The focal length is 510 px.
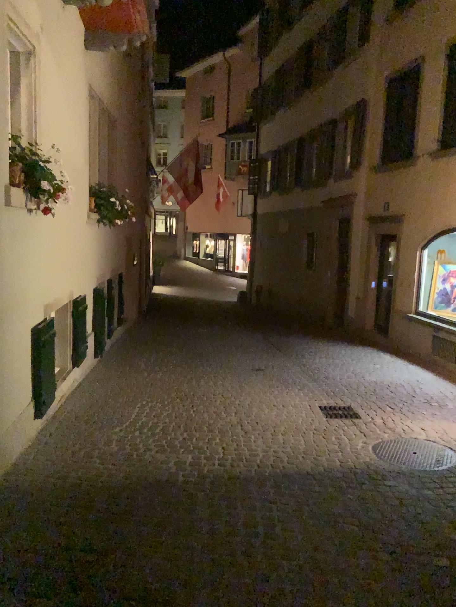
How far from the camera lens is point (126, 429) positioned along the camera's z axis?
183 inches

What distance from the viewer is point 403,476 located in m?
3.94

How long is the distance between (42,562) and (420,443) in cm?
339

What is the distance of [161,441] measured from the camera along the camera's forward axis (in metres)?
4.43

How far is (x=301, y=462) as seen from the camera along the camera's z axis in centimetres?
412

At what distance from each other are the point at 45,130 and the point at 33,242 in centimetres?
100

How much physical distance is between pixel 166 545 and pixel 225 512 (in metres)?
0.53

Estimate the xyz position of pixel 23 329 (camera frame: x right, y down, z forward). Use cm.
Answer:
(-162, 26, 402)

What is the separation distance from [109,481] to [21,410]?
93 cm

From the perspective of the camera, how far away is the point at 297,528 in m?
3.07

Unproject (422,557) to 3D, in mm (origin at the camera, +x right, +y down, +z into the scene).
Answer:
(1098, 1464, 2838)

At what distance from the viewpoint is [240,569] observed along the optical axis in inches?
104

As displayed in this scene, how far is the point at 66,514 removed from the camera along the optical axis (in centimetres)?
311

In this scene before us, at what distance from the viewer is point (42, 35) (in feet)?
14.3

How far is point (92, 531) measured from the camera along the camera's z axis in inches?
116

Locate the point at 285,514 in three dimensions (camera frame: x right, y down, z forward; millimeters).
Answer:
(372, 1398, 3242)
